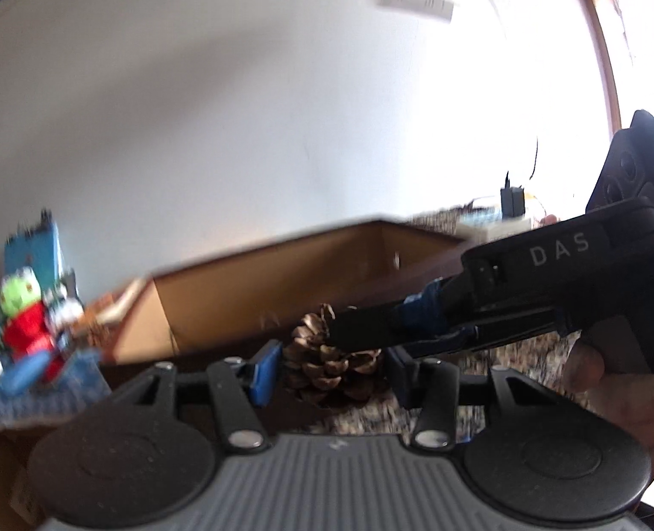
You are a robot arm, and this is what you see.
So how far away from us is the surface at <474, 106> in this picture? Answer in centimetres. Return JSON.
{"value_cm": 83.9}
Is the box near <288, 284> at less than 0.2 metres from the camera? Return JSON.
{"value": false}
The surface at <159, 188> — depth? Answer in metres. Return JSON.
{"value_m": 0.729}
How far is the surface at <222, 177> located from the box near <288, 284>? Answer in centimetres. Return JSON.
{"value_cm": 46.3}
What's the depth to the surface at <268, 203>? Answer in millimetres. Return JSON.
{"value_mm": 804}
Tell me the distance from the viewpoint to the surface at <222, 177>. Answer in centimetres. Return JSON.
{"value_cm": 76.0}
